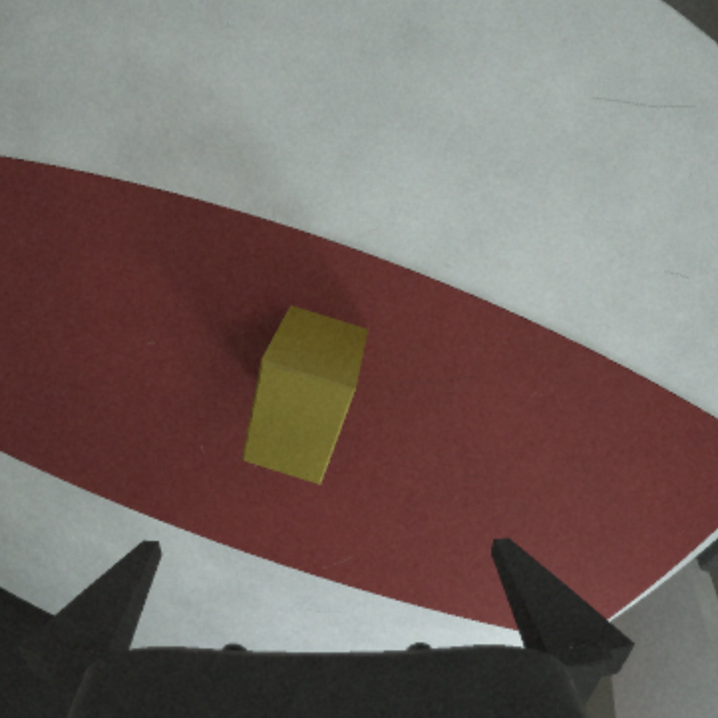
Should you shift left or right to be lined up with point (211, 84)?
left

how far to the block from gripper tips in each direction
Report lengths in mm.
left: 8mm, up: 30mm and forward: 49mm

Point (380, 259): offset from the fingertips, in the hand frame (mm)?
right: 21mm, up: 74mm and forward: 81mm

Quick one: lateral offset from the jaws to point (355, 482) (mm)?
right: 16mm

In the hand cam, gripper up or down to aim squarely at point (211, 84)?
up

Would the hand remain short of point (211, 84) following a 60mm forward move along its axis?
yes

